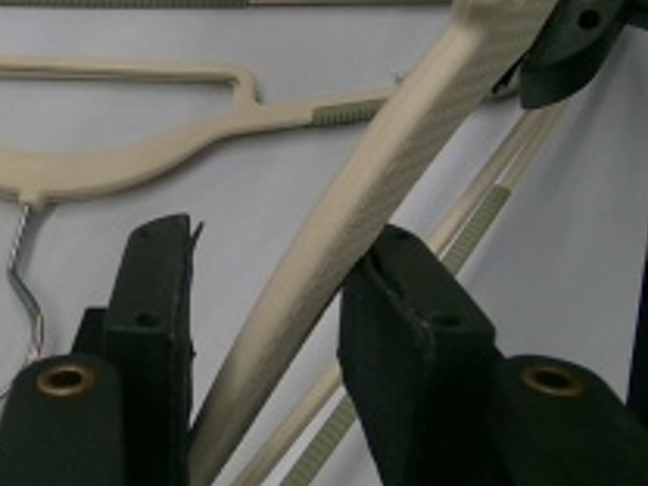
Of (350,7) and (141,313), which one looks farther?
(350,7)

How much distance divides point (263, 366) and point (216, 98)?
207 mm

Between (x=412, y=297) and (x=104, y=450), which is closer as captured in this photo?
(x=104, y=450)

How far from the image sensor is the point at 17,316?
0.21 metres

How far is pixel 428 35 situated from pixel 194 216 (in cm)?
13.5

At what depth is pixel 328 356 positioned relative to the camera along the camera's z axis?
220 mm

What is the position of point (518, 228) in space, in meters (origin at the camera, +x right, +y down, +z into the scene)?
(0.066, -0.005, 0.253)

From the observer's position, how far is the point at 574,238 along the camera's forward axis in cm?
25.3

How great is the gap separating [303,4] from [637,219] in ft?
0.53

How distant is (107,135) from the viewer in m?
0.26

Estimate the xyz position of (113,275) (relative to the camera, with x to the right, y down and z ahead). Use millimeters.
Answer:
(-73, 11, 225)

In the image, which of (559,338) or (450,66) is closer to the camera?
(450,66)

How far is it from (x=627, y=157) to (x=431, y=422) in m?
0.23

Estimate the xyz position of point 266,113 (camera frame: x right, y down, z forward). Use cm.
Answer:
(-2.4, -5.1, 26.6)

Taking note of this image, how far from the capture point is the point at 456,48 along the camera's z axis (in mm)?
97

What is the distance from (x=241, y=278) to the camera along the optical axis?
23.1 centimetres

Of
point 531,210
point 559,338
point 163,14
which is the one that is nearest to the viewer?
point 559,338

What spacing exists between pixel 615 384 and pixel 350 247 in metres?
0.17

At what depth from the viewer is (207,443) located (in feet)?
0.29

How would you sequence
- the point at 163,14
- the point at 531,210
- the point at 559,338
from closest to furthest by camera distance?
1. the point at 559,338
2. the point at 531,210
3. the point at 163,14

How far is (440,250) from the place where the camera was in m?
0.24

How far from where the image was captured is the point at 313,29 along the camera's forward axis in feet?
0.98

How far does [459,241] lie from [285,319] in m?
0.17
